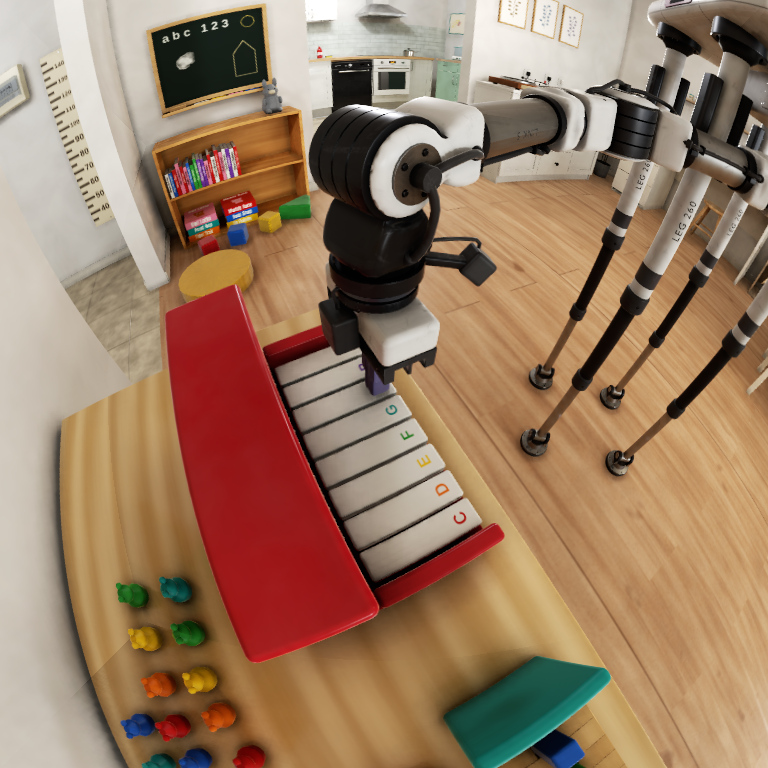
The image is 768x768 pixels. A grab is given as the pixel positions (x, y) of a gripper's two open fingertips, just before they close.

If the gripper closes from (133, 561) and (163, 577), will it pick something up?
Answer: No

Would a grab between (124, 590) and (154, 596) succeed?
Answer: Yes

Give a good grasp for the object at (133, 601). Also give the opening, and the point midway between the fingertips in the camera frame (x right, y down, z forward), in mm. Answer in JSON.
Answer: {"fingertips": [[125, 574], [153, 614]], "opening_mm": 57, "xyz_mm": [-258, 220, 259]}

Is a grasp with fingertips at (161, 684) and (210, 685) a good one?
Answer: No

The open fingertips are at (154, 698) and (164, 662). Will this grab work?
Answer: Yes

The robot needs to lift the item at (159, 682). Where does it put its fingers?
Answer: [[160, 703], [170, 665]]

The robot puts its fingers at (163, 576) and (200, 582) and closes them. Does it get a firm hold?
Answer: Yes

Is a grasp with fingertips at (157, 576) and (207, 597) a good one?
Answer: Yes

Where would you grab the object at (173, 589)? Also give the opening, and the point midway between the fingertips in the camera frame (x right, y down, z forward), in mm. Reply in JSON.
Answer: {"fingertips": [[156, 579], [206, 602]], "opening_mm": 64, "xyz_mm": [-204, 208, 269]}

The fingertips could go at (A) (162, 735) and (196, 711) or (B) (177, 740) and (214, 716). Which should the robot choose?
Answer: A

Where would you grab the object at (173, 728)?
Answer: [[158, 720], [196, 725]]

